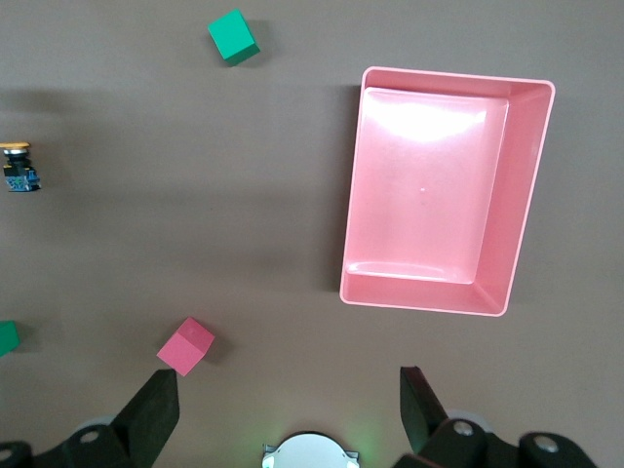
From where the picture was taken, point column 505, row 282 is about 0.539 metres away.
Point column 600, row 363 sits 0.660 metres from the camera.
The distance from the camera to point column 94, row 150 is 0.607 metres.
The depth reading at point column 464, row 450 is 0.094 metres.
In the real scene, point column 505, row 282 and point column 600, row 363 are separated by 0.304 metres, point to point.
